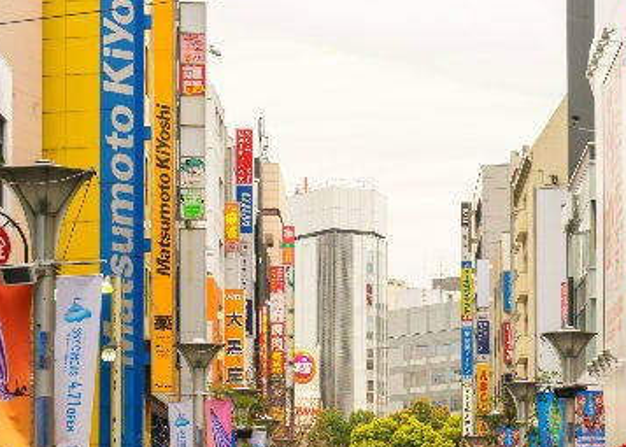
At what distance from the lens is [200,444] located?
2011 inches

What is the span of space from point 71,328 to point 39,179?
11.2 ft

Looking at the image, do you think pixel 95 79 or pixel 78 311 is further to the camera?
pixel 95 79

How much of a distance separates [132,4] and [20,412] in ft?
164

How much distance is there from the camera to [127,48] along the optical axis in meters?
73.6

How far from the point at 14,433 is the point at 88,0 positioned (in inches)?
1975

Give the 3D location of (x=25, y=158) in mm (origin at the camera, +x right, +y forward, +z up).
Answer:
(-8932, 74523, 2009)

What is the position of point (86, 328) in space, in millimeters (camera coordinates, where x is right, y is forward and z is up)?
(-2464, 26028, -1148)

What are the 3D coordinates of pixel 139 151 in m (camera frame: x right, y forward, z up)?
(-5.40, 74.58, 2.23)

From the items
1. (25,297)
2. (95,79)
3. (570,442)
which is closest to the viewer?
(25,297)

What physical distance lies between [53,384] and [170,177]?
55210 mm

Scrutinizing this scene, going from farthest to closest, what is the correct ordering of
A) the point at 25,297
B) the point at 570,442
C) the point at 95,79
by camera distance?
1. the point at 95,79
2. the point at 570,442
3. the point at 25,297

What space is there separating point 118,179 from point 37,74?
4.07m

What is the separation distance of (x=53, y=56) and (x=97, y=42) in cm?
146

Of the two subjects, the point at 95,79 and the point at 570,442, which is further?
the point at 95,79

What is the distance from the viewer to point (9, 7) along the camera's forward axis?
73262 millimetres

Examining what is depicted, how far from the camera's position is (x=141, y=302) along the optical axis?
75.8m

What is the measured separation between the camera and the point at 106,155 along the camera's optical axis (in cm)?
7424

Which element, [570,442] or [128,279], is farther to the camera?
[128,279]

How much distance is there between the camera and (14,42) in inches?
2912

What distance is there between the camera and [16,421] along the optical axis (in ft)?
81.5

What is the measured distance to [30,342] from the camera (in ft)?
79.9

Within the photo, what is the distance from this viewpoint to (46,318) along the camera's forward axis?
2360 cm
